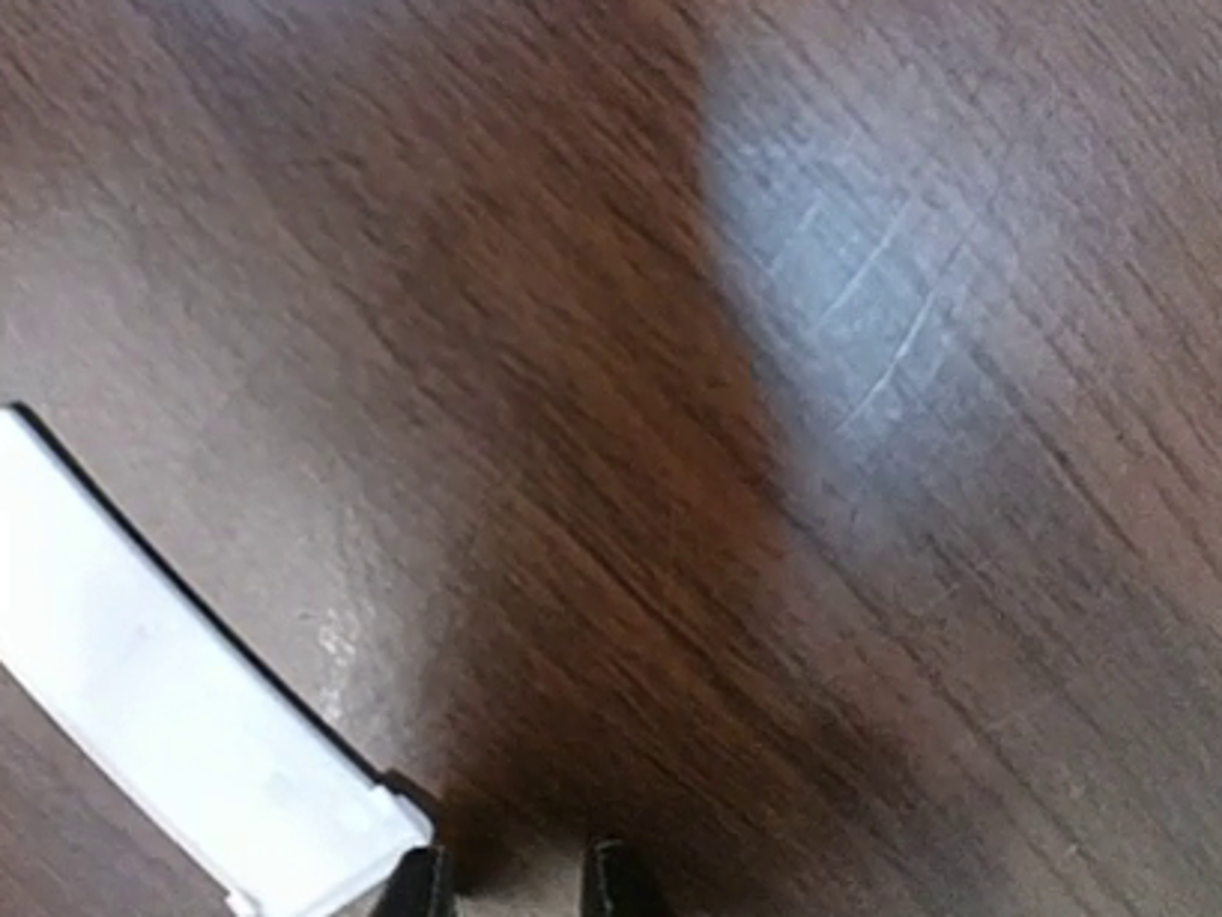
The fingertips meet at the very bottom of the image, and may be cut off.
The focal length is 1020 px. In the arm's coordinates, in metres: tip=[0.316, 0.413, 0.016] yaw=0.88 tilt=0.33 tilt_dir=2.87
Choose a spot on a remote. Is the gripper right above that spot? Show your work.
Remote: pixel (144, 670)
Where the gripper would land: (520, 880)
Error right in the picture ≈ -0.039 m
Error up in the picture ≈ 0.022 m
Picture right, in the arm's axes = (cos(yaw), sin(yaw)) = (cos(0.88), sin(0.88)) = (0.637, 0.771)
Picture up, in the arm's axes = (-sin(yaw), cos(yaw)) = (-0.771, 0.637)
Move = error right · picture right + error up · picture up = -0.039 · (0.637, 0.771) + 0.022 · (-0.771, 0.637) = (-0.042, -0.016) m
Target = tip + move = (0.316, 0.413) + (-0.042, -0.016) = (0.274, 0.397) m
Length of the move = √((-0.042)² + (-0.016)²) = 0.045 m
Lined up (within 0.02 m)? 0.045 ≥ 0.02, so no
